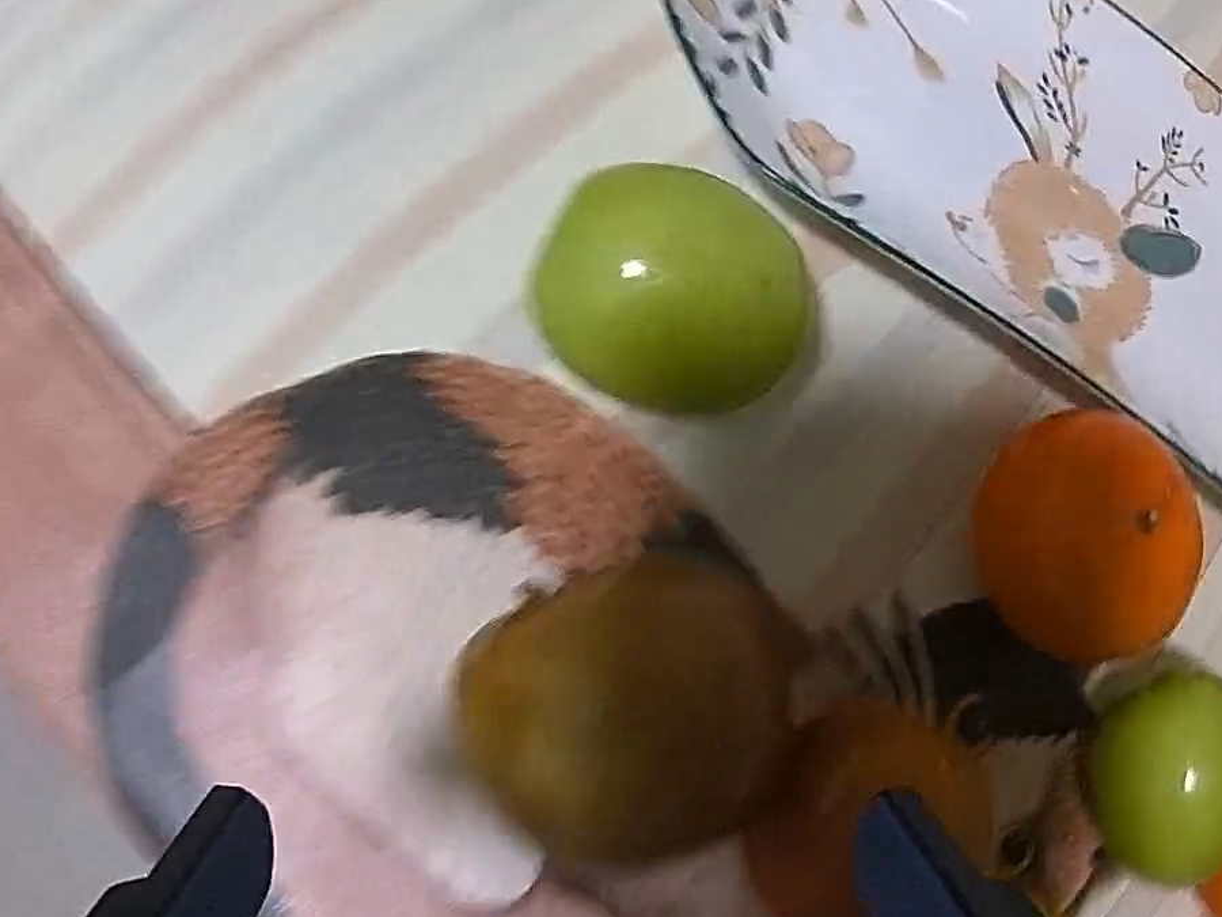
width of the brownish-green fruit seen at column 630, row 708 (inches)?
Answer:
2.5 inches
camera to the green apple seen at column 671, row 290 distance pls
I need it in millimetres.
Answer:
156 millimetres
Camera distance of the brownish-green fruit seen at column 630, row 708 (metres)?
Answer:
0.139 metres
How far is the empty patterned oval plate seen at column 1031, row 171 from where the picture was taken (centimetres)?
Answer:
20.5 centimetres
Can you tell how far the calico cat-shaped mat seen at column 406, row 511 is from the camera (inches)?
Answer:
7.7 inches
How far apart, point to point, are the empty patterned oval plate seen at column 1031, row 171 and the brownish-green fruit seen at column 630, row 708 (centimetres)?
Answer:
20.7 centimetres
